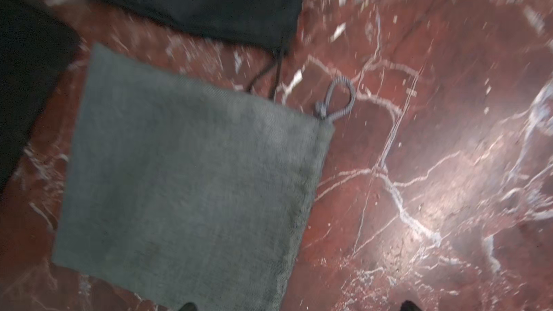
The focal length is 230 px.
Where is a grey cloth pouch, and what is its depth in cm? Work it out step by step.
Location: (196, 162)
Edges: (69, 161), (301, 237)
Span in pixels = sqrt((301 - 69)^2 + (237 - 161)^2) = 244 px
Actual span: about 24.8 cm
Depth = focal length * actual span / span in pixels = 230 * 24.8 / 244 = 23.4 cm
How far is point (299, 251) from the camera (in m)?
0.21
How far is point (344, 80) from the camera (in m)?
0.20
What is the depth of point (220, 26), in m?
0.20
